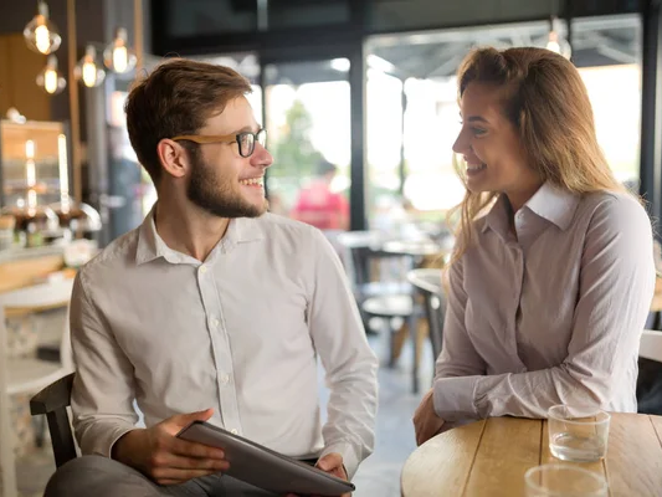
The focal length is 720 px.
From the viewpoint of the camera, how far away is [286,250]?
173 centimetres

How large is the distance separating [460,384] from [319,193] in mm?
5616

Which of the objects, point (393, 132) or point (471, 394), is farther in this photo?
point (393, 132)

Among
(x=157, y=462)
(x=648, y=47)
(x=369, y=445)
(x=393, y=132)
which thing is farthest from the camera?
(x=393, y=132)

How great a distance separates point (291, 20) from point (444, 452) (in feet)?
20.5

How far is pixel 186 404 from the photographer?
63.4 inches

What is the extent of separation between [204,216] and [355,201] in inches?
202

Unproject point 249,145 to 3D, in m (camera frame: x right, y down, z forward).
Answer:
(-0.19, -0.24, 1.69)

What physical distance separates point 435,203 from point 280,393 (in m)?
5.64

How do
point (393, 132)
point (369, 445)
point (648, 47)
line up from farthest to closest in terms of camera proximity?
point (393, 132) → point (648, 47) → point (369, 445)

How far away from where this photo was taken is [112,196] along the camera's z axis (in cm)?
757

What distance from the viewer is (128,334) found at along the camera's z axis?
1619 mm

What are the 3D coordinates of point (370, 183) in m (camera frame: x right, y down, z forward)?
(0.38, -0.63, 6.89)

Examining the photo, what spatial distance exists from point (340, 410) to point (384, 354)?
3.89m

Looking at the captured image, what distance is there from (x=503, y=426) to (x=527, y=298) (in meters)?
0.38

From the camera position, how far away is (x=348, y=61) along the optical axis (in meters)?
6.78

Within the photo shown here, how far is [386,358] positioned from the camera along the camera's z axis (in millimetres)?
5383

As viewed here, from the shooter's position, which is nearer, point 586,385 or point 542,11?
point 586,385

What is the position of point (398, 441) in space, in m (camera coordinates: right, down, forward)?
(0.34, 0.98, 3.62)

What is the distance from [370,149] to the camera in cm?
682

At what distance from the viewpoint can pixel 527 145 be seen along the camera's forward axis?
1.71 metres

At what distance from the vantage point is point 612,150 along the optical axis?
6.11 meters

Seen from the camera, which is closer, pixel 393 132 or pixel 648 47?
pixel 648 47
